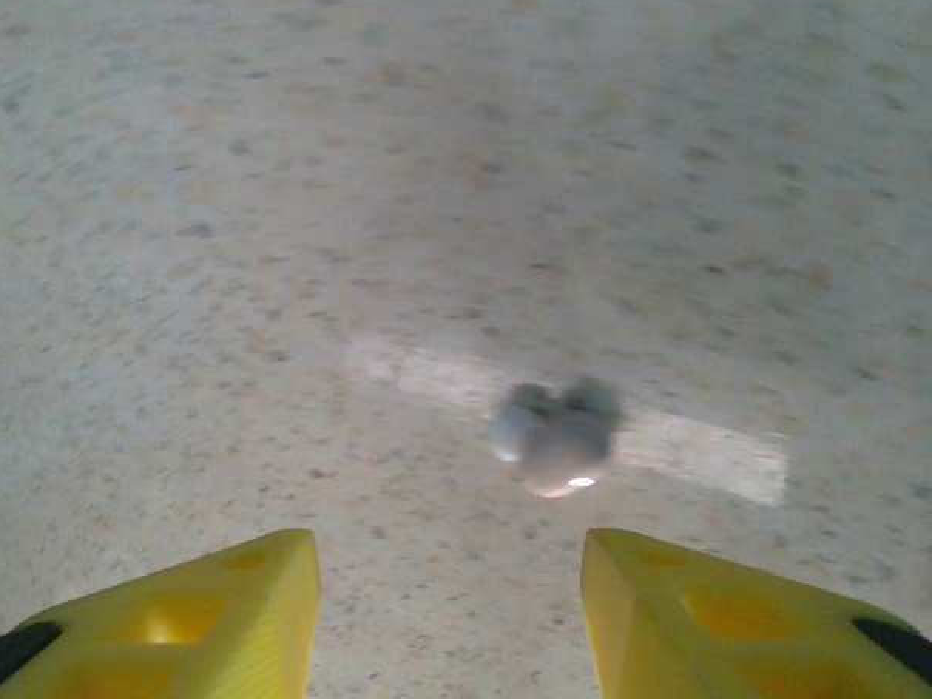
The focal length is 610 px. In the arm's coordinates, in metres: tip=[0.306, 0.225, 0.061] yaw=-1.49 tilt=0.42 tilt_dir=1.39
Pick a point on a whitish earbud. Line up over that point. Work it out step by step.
Whitish earbud: at (560, 429)
Spot straight below the gripper: (533, 420)
Gap right in the picture ≈ 0.006 m
Gap up in the picture ≈ 0.000 m
Picture right, in the arm's axes = (cos(yaw), sin(yaw)) = (cos(-1.49), sin(-1.49)) = (0.081, -0.997)
Picture up, in the arm's axes = (-sin(yaw), cos(yaw)) = (0.997, 0.081)
Move = gap right × picture right + gap up × picture up = 0.006 × (0.081, -0.997) + 0.000 × (0.997, 0.081) = (0.000, -0.006) m
Target = tip + move = (0.306, 0.225) + (0.000, -0.006) = (0.306, 0.219) m
Distance to move = √(0.000² + (-0.006)²) = 0.006 m
Lined up before the move (within 0.02 m)? 0.006 < 0.02, so yes
